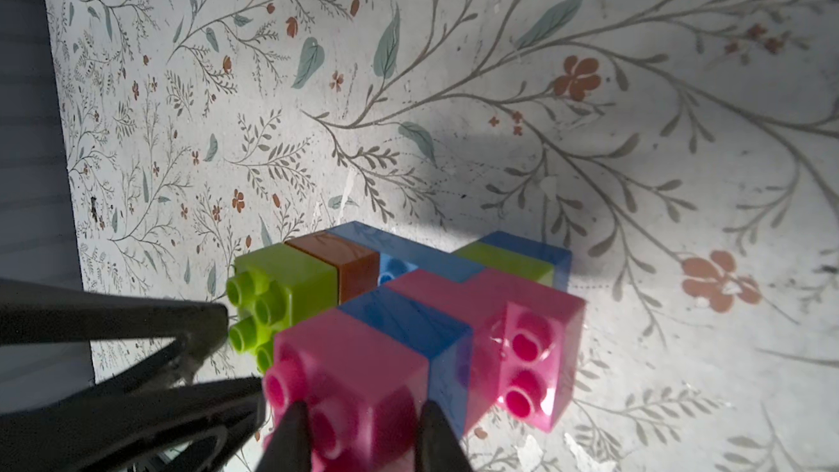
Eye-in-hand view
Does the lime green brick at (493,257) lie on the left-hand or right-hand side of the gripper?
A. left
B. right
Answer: B.
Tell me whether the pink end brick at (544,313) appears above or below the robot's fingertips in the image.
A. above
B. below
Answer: A.
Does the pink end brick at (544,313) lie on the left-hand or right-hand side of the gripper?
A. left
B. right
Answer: B.
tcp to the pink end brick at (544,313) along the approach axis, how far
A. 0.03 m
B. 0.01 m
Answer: A.
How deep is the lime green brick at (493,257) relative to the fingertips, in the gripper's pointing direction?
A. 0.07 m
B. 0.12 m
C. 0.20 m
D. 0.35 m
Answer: A.
